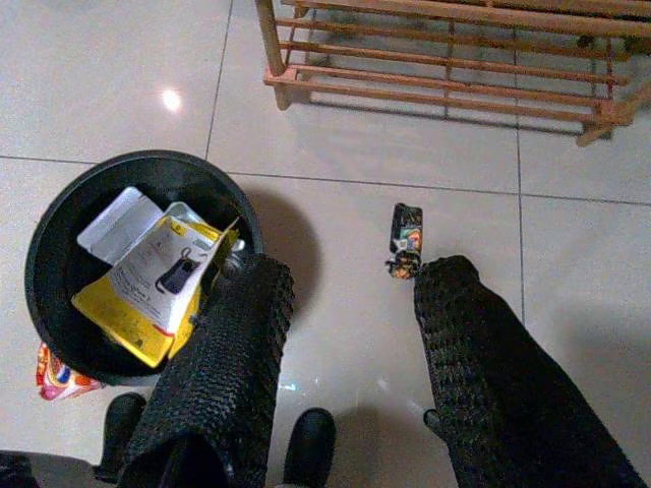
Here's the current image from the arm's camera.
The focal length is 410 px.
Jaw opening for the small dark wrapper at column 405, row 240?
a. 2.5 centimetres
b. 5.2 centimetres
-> b
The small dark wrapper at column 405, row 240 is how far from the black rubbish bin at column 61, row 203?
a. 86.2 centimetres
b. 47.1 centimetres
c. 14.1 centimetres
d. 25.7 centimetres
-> b
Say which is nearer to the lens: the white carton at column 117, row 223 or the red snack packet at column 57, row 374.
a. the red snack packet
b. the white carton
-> b
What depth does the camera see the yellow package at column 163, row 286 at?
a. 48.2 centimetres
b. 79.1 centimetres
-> a
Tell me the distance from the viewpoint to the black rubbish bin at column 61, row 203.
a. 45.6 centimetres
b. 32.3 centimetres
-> a
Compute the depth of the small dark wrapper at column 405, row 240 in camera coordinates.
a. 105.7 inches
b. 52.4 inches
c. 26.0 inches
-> c
